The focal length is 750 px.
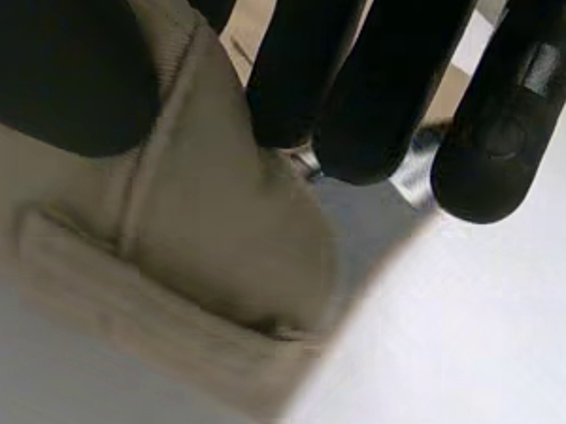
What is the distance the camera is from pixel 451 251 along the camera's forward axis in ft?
1.104

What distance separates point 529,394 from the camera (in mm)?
300

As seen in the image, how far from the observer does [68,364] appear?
18.1 centimetres

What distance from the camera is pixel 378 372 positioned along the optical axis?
0.253m

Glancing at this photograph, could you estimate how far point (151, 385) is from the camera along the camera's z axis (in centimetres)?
19.3

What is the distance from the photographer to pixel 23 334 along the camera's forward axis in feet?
0.586

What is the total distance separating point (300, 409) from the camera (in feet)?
0.723
